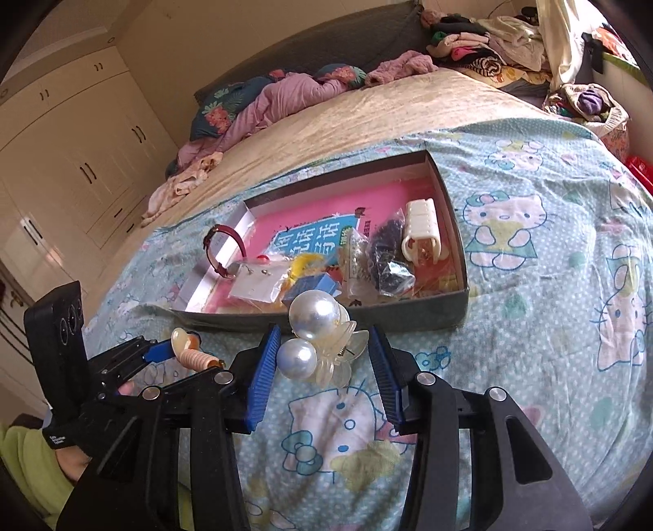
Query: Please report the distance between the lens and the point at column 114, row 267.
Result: about 79.8 cm
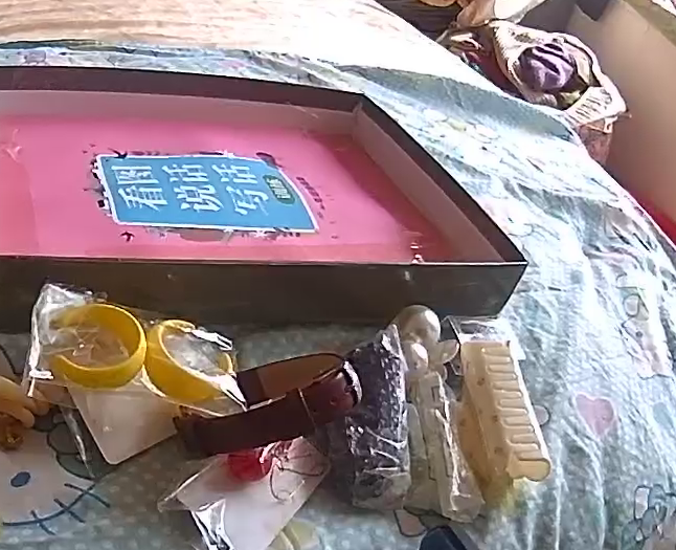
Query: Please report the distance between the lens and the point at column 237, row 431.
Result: about 22.1 cm
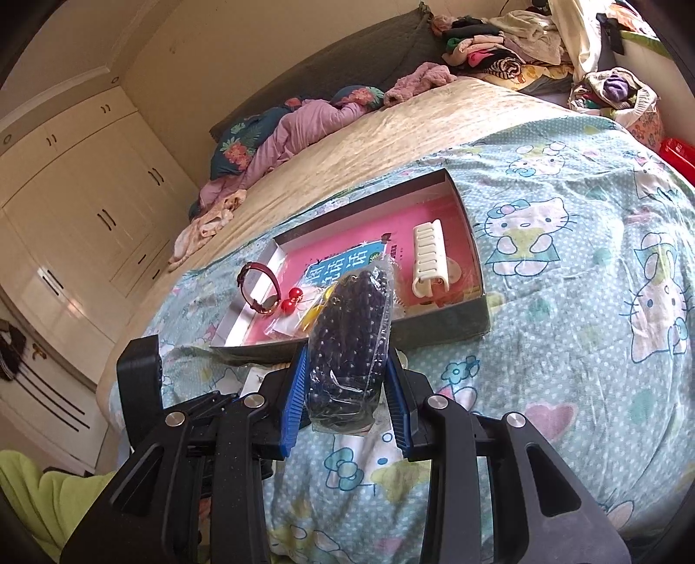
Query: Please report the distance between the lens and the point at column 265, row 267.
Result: about 31.3 cm
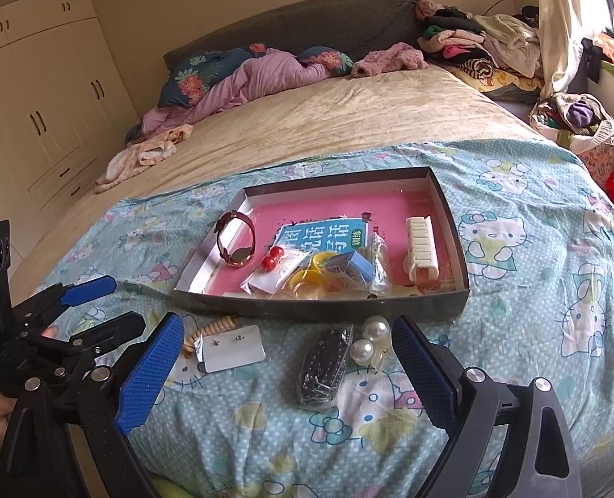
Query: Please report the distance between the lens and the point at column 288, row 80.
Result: about 130.9 cm
